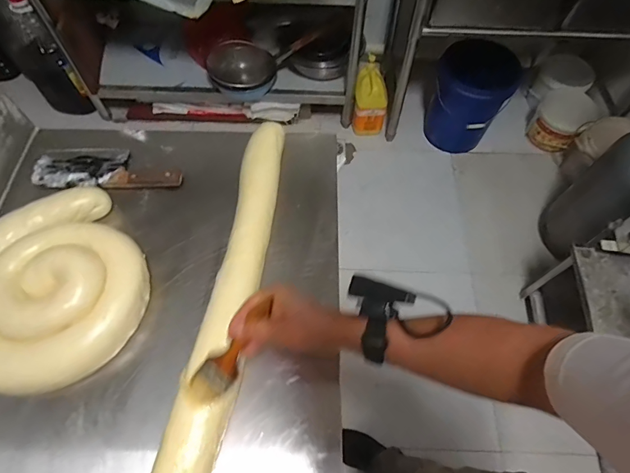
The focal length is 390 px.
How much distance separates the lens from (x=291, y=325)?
0.442 metres

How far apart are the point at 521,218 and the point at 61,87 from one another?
2046 mm

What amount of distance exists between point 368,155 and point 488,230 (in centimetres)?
61.5

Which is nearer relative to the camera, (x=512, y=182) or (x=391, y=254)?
(x=512, y=182)

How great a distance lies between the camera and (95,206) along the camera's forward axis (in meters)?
0.649

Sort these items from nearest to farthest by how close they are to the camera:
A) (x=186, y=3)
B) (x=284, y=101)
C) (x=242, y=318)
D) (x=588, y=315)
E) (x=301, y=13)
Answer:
1. (x=242, y=318)
2. (x=588, y=315)
3. (x=186, y=3)
4. (x=301, y=13)
5. (x=284, y=101)

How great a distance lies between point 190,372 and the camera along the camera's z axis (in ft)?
1.665

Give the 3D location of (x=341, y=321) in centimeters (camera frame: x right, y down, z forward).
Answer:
(2.9, 9.5, 43.3)

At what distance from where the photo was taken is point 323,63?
1688 mm

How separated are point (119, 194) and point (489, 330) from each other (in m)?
0.625

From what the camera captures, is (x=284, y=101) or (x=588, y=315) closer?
(x=588, y=315)

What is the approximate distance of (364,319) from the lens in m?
0.425

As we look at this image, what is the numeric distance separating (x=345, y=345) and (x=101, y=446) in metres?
0.368

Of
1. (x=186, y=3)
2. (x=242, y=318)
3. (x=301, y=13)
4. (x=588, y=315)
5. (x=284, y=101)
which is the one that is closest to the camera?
(x=242, y=318)

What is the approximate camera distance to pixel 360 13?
4.398ft

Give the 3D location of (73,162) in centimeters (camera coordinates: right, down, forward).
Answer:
(-45.4, -14.0, 72.9)

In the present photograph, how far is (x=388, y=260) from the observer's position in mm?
1782

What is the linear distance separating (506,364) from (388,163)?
1500mm

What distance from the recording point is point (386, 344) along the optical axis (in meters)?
0.414

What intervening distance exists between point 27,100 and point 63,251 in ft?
6.509

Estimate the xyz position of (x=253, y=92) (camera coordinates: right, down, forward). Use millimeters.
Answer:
(-265, -617, 1670)

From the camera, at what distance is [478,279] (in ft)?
5.233

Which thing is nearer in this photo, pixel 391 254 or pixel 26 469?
pixel 26 469
